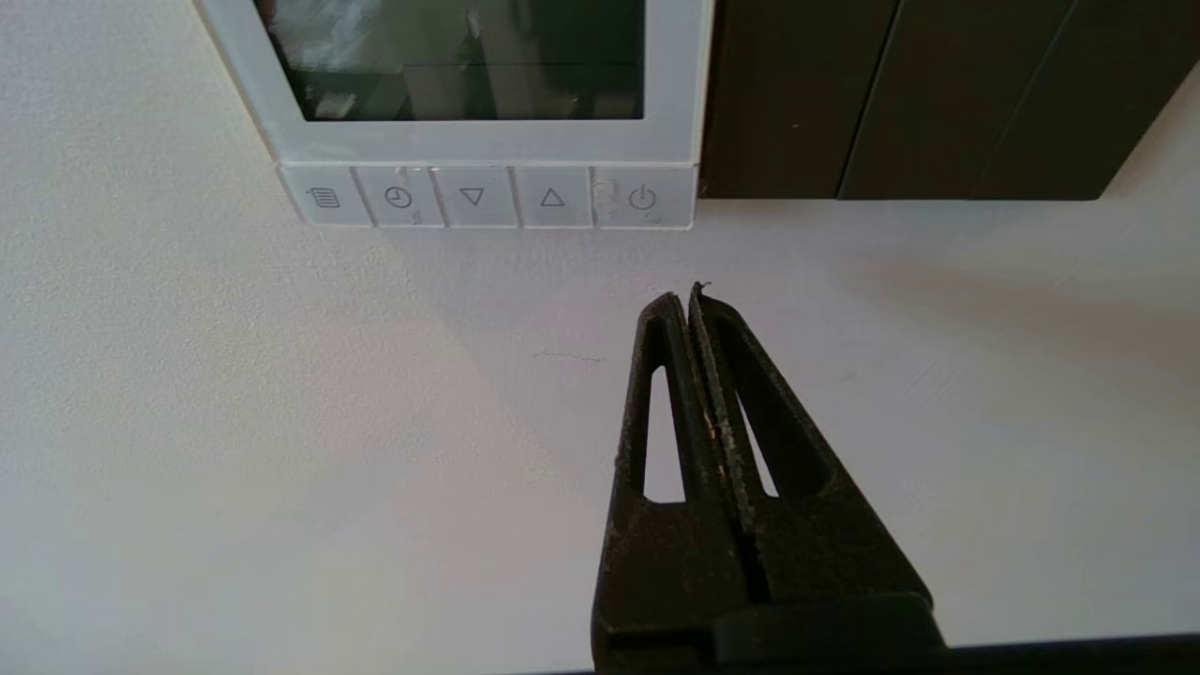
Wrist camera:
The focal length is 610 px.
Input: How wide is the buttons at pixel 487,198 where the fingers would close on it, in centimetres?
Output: 1.5cm
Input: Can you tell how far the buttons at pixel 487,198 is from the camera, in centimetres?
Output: 12.3cm
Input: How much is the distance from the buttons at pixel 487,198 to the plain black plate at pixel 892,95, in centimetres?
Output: 7.9cm
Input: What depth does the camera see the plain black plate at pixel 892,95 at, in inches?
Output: 4.3in
